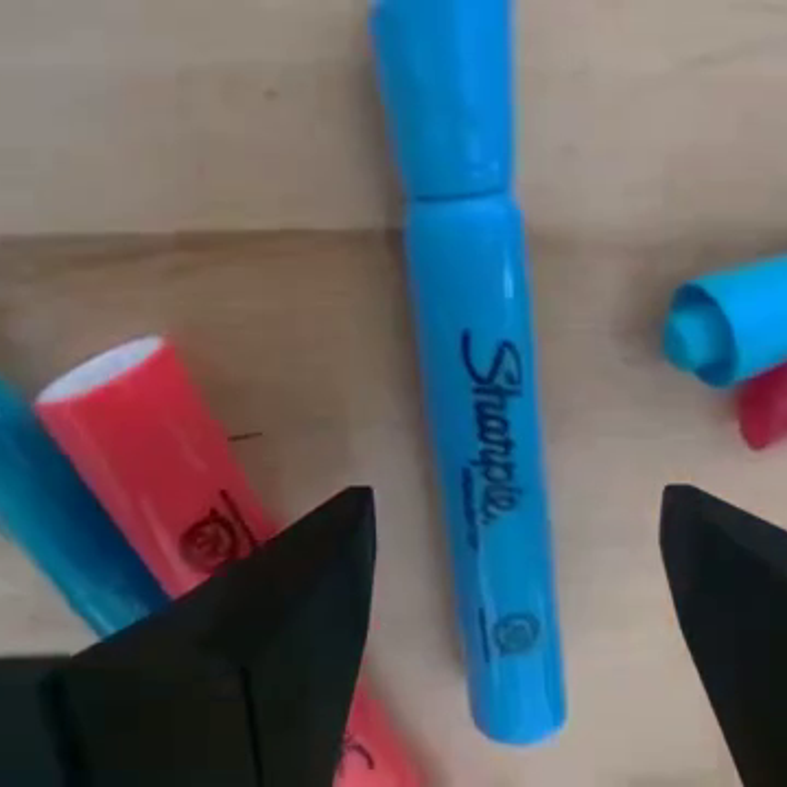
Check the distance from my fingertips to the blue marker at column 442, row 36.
2.7in.
